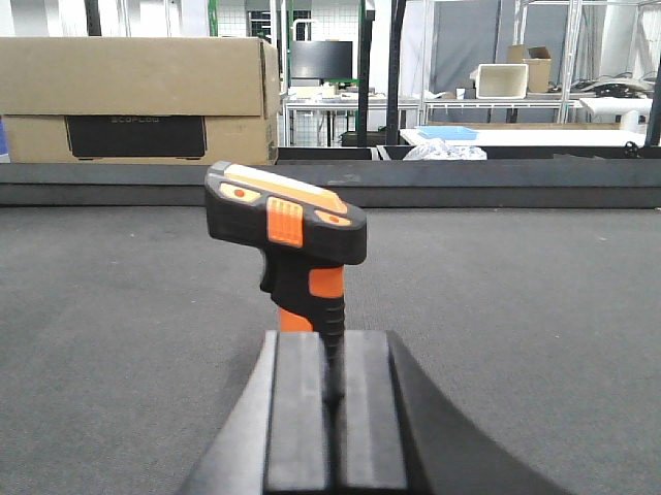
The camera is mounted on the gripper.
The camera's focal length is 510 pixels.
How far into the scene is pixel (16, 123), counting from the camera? 36.1 in.
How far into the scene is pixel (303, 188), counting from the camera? 12.6 in.
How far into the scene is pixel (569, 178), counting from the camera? 36.0 in.
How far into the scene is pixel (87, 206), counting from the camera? 37.0 in.
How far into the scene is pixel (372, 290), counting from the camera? 23.2 in.
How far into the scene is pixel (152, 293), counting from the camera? 22.8 in.
